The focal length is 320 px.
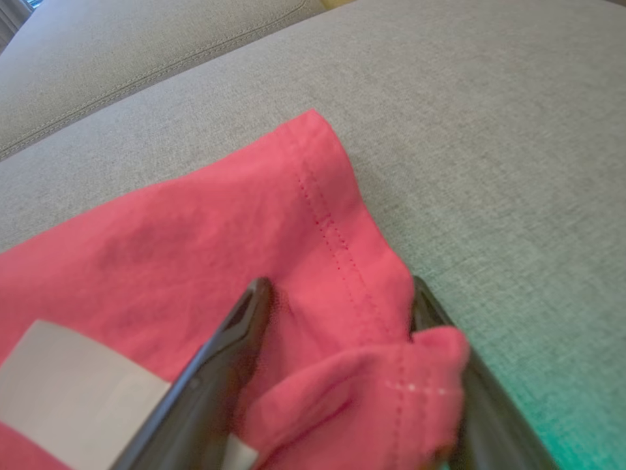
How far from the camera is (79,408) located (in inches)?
3.43

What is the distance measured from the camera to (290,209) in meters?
0.107

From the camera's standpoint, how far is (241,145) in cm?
15.8

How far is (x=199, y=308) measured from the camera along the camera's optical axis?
0.328ft

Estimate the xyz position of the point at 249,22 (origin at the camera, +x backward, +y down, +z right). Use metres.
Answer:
(-0.400, -0.251, -0.075)

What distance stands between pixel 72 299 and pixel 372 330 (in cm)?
9.5

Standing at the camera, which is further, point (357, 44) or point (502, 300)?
point (357, 44)

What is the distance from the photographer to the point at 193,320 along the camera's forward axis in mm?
98

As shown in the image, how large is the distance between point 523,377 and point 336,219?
69 millimetres

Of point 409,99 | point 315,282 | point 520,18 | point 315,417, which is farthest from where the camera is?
point 520,18

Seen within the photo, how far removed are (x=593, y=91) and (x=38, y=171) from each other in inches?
11.70

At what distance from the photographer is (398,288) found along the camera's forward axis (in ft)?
0.291

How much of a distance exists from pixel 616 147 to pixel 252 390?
149 millimetres

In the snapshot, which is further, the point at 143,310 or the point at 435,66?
the point at 435,66

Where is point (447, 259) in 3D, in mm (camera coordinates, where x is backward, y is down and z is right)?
(-98, 8, 42)

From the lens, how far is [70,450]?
0.081 meters

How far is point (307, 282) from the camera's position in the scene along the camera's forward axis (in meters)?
0.100

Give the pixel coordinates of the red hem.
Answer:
(362, 365)

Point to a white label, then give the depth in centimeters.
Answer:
[69, 391], 9.0 centimeters
